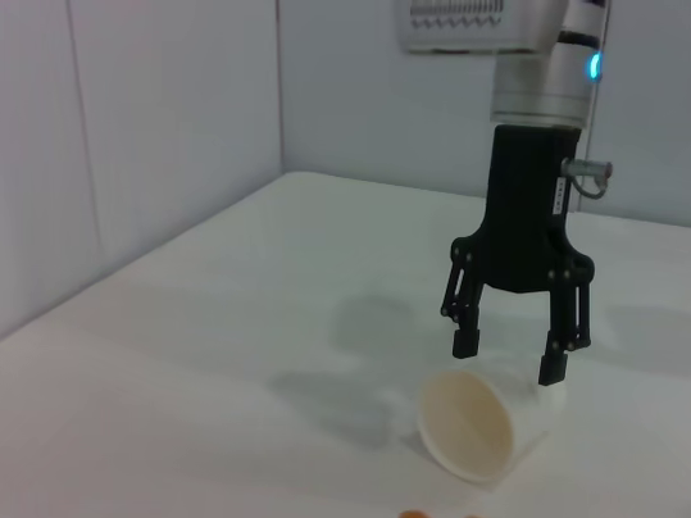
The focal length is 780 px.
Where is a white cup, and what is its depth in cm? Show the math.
Pixel: (485, 410)
Edges: (449, 370), (528, 450)
Apparent size = sqrt((528 - 449)^2 + (450 - 370)^2) = 112 px
Actual size ≈ 7.1 cm
Distance = focal length * actual size / apparent size = 780 * 7.1 / 112 = 49.4 cm
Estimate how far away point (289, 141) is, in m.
1.017
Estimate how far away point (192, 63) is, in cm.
78.3
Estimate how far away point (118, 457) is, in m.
0.472
